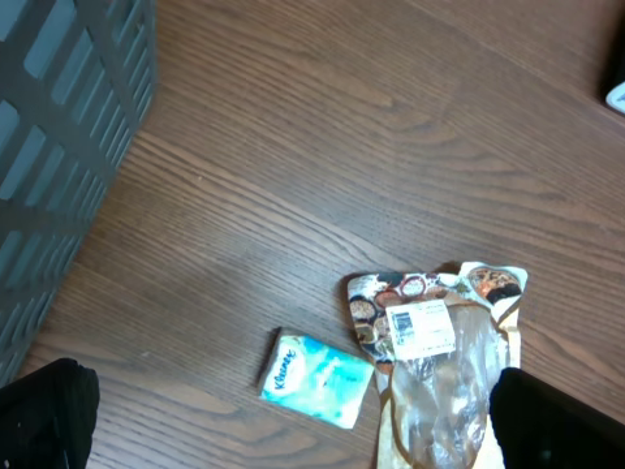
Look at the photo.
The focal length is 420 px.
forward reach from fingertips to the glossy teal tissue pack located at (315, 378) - 16.1 cm
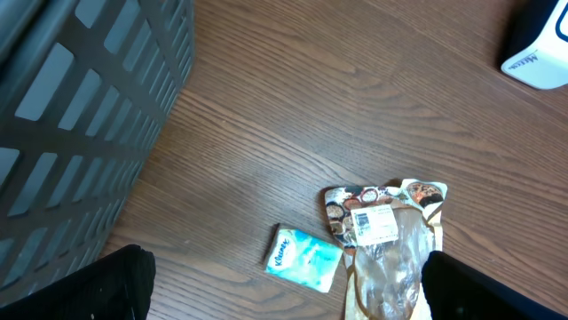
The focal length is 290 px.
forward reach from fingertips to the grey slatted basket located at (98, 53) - 6.2 cm
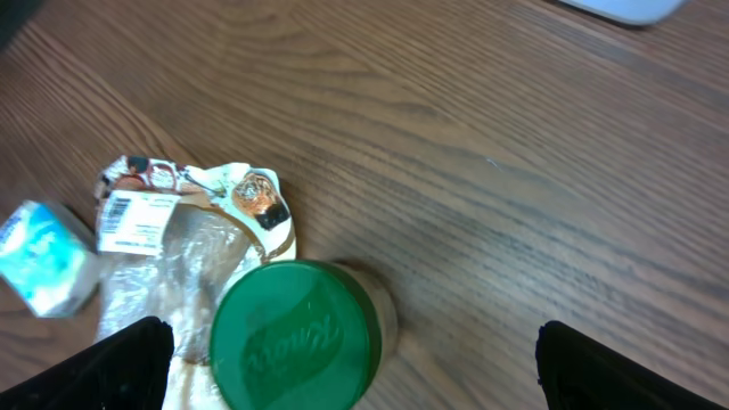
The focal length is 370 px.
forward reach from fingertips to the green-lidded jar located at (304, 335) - 3.4 cm
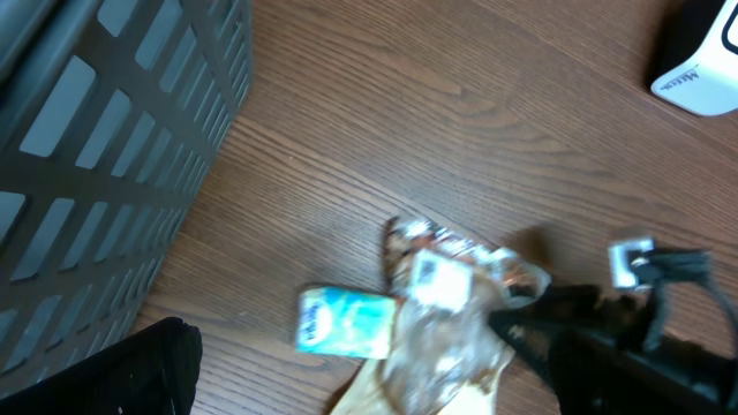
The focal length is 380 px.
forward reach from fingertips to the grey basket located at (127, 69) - 6.0 cm
